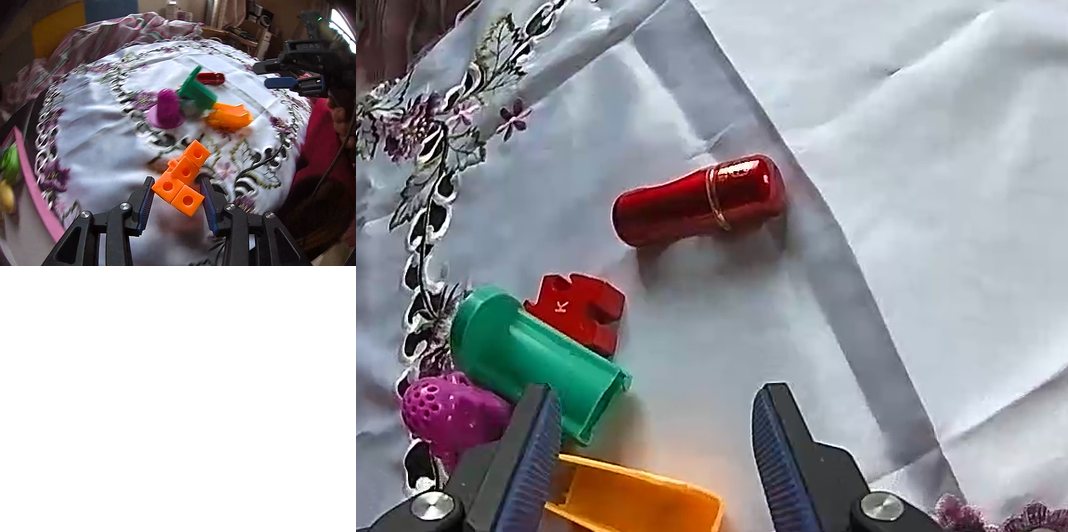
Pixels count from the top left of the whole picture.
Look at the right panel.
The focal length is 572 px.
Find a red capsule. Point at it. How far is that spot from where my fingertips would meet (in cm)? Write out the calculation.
Where the fingertips would meet: at (660, 399), depth ≈ 12.9 cm
Red capsule: at (695, 201), depth ≈ 22.6 cm
Ahead = object depth - fingertip depth = 22.6 - 12.9 = 9.7 cm
Right of the fingertips ≈ 1.5 cm
Down from the fingertips ≈ -5.3 cm
Total distance = sqrt(ahead^2 + right^2 + down^2) = sqrt(9.7^2 + 1.5^2 + (-5.3)^2) = 11.2 cm
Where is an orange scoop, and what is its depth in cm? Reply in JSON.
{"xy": [640, 509], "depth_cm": 18.2}
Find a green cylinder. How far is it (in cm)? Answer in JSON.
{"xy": [534, 361], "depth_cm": 20.7}
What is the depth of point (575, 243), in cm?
27.8
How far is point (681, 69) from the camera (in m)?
0.296
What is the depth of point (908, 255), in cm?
19.2
